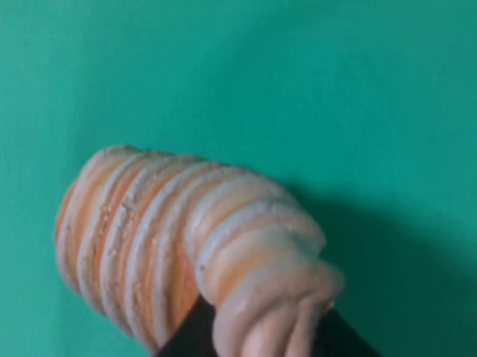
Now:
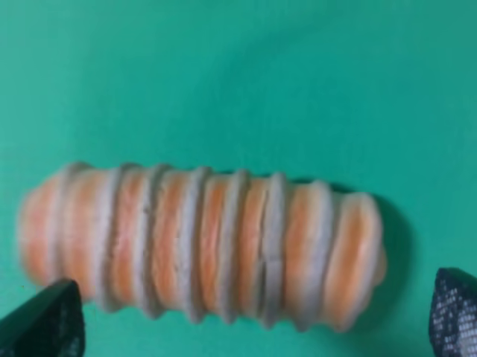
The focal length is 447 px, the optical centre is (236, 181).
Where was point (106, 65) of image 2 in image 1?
[104, 26]
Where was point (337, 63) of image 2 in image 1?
[374, 34]
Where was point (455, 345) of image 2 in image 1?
on the gripper
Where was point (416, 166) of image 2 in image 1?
[460, 163]
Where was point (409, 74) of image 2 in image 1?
[460, 52]
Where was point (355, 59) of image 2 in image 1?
[396, 31]
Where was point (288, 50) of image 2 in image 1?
[315, 17]
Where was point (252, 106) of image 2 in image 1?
[269, 82]
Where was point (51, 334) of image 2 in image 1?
on the gripper
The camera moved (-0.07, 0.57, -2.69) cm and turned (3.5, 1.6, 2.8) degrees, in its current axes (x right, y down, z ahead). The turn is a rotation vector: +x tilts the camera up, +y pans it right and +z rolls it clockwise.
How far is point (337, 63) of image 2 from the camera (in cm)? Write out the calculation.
Match in image 1: (374, 34)
Lens distortion: small
Without the rotation = (374, 34) rotated by (-3.5, -1.6, -2.8) degrees = (352, 59)
Parallax in x = 352 - 337 = 15 px
Pixels from centre = 352 - 236 = 116 px
Depth = (focal length * move right - pixels from centre * move ahead) / parallax = (447 * (-0.07) - 116 * (-2.69)) / 15 = (-31.29 - (-312.04)) / 15 = 280.75 / 15 = 18.7 cm
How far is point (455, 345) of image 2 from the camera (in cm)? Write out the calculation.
Match in image 1: it moves with the camera, so can't triangulate
Depth: about 10.7 cm
